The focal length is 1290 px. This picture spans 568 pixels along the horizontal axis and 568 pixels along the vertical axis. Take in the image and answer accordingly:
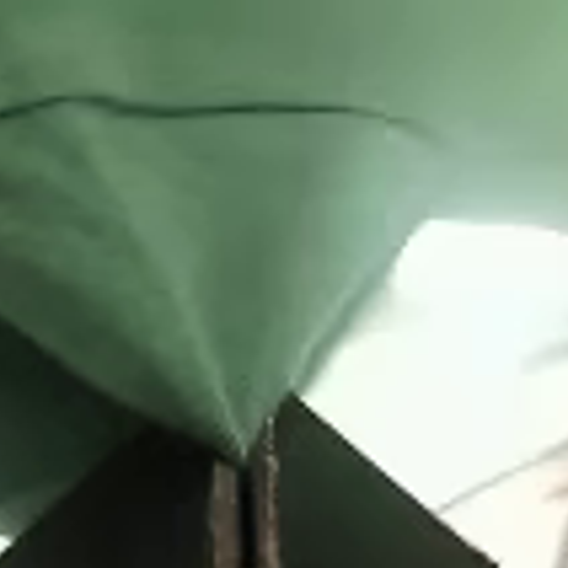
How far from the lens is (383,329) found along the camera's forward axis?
0.447 metres

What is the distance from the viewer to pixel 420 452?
51.4cm

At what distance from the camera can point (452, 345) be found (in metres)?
0.496

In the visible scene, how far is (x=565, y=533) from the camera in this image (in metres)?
0.687

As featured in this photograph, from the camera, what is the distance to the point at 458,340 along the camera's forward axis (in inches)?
19.61

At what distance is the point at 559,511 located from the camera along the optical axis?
66.6 cm

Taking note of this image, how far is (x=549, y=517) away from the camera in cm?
65.8

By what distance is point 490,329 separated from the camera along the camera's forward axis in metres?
0.518

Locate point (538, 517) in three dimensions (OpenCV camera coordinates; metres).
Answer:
(0.126, 0.115, 0.645)

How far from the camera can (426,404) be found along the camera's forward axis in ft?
1.632
